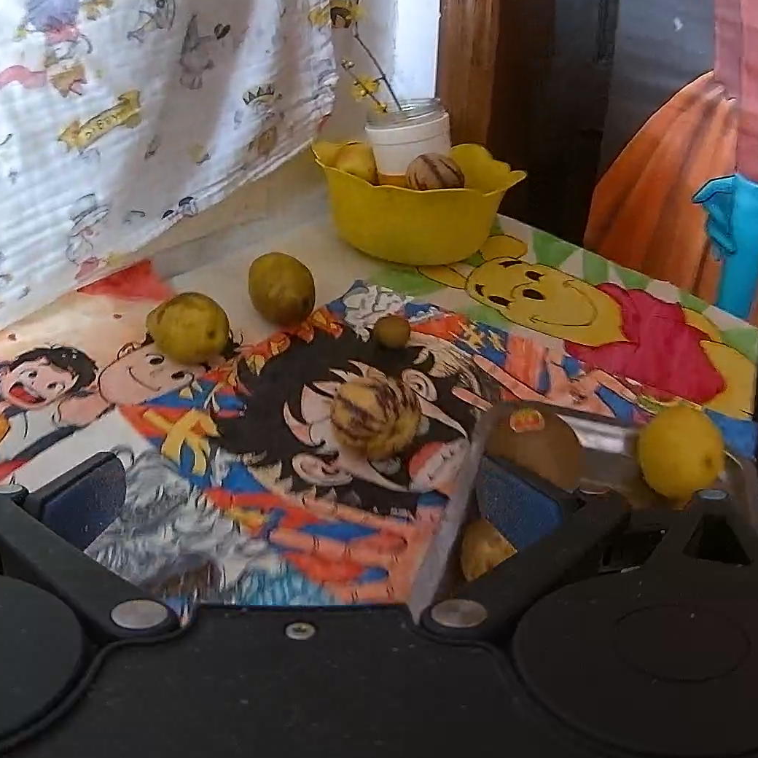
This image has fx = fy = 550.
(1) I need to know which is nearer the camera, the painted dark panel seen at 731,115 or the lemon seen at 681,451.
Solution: the lemon
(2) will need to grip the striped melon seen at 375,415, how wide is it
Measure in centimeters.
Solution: 5.4 cm
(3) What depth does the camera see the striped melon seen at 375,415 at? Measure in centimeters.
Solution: 29.5 cm
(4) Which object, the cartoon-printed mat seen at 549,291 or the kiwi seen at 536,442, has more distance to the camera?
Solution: the cartoon-printed mat
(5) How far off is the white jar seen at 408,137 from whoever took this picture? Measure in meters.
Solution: 0.475 m
